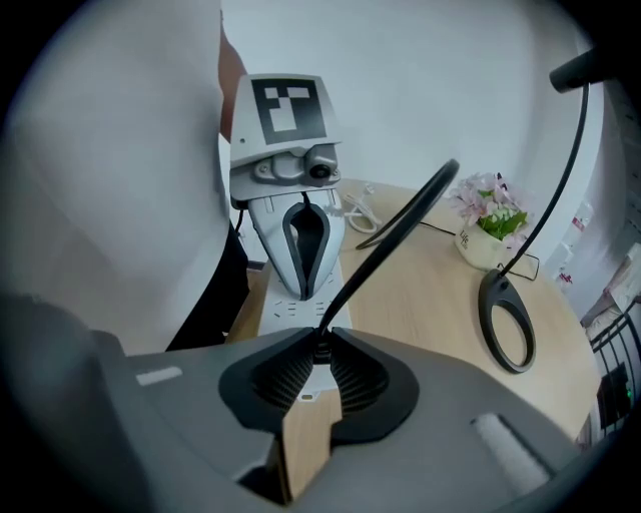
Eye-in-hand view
Input: Which is nearer to us in this shot, the surface at (365, 197) or the surface at (354, 302)?
Output: the surface at (354, 302)
Input: Say the depth of the surface at (446, 291). Report lengths in cm.
Output: approximately 20.7 cm
Input: Distance of the surface at (389, 203) from the lens? Report lengths in cm.
Output: approximately 46.2 cm
Input: Which has the larger distance to the camera, the surface at (435, 249) or the surface at (336, 123)?
Output: the surface at (435, 249)
Input: I want to know how far the surface at (403, 134) is from the camera. Report lengths in cm.
Output: approximately 51.1 cm
Input: How far is the surface at (389, 203) located from the surface at (446, 291)? Report lengths in cm.
Output: approximately 34.3 cm
Input: Measure the surface at (354, 302) to the surface at (365, 197), straight line. Report lengths in cm.
Output: approximately 40.3 cm
